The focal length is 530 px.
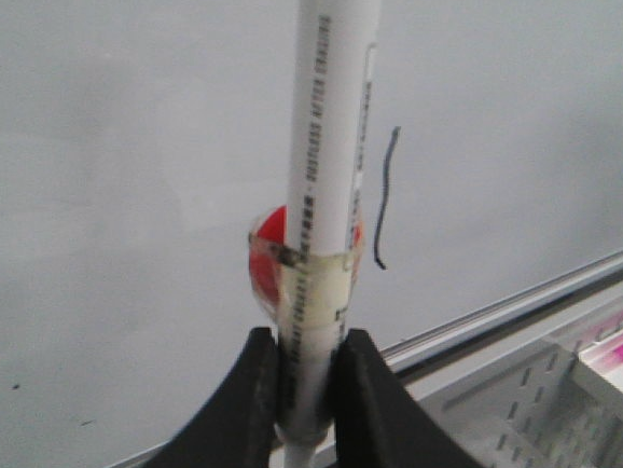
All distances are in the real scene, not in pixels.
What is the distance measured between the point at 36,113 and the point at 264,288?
0.300ft

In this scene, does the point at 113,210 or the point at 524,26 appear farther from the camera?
the point at 524,26

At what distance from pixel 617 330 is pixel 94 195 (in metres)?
0.573

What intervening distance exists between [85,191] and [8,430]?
0.321ft

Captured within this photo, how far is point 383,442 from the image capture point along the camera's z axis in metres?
0.074

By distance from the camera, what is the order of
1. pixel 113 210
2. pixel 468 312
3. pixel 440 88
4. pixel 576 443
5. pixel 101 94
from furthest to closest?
pixel 576 443, pixel 468 312, pixel 440 88, pixel 113 210, pixel 101 94

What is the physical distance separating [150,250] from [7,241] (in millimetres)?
46

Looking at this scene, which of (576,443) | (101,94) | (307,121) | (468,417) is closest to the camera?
(307,121)

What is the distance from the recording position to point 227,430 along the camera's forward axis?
0.076 metres

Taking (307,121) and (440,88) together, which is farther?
(440,88)

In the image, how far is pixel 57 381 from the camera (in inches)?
7.90

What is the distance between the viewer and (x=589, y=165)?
1.188ft

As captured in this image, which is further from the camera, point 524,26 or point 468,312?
point 468,312

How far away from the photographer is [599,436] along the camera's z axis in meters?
0.733

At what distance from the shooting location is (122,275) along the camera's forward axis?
195mm

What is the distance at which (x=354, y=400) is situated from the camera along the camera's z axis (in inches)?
3.50

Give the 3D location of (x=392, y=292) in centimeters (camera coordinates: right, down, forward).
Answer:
(4.5, 3.3, 29.7)

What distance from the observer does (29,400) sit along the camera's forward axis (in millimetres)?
198

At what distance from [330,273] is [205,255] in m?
0.118

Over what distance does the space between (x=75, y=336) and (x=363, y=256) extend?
135 mm

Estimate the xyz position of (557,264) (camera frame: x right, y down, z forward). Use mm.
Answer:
(184, 23, 401)

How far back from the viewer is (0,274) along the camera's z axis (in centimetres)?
17.0

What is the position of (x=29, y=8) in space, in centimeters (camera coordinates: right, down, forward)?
(-7.5, -6.0, 14.0)
